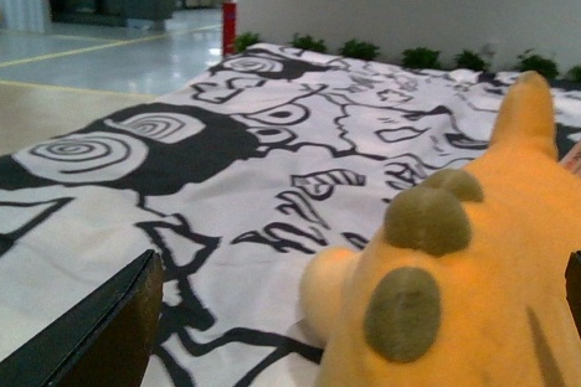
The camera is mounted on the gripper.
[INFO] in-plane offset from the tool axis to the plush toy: 2.0 centimetres right, then 1.6 centimetres down
